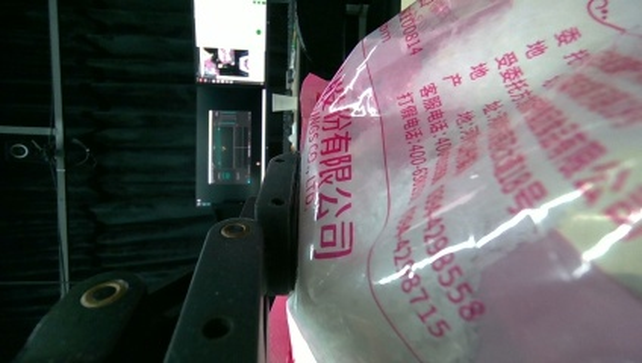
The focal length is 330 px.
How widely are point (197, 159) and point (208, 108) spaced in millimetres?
277

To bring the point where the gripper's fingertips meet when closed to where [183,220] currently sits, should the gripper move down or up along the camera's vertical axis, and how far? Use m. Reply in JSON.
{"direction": "down", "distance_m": 0.248}

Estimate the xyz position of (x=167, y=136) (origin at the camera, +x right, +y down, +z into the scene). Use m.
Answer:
(-0.986, -0.289, 2.102)

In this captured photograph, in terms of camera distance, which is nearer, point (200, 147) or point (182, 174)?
point (200, 147)

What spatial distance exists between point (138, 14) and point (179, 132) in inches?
30.44

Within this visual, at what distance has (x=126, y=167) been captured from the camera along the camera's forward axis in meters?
2.12

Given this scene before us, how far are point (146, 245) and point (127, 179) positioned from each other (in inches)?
17.80

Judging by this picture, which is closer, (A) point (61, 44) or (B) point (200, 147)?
(B) point (200, 147)

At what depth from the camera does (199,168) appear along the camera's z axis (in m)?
1.75

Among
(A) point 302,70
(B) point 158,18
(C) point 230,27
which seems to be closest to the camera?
(A) point 302,70

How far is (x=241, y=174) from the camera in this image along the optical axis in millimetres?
1746

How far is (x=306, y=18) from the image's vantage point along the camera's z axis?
100.3 centimetres

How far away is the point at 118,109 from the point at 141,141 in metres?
0.24

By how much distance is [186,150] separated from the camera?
2108 millimetres

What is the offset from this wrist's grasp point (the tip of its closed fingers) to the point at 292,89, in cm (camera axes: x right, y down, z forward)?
(-12.9, -39.3, 128.8)

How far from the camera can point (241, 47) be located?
5.559 ft

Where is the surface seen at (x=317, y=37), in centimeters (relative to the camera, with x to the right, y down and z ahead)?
(-1.2, -45.3, 102.4)

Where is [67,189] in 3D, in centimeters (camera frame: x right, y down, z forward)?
(-165.4, 5.2, 212.6)

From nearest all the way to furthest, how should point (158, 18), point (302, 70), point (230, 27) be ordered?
1. point (302, 70)
2. point (230, 27)
3. point (158, 18)

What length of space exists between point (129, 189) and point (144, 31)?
101.4cm

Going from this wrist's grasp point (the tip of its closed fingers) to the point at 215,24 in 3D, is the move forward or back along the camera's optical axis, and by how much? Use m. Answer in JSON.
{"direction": "forward", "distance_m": 1.560}

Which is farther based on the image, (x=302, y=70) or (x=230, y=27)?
(x=230, y=27)

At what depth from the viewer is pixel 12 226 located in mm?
2171

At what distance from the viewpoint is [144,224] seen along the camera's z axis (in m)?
2.15

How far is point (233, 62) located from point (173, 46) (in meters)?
0.64

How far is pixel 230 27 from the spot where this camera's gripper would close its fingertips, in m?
1.82

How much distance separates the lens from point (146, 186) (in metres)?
2.13
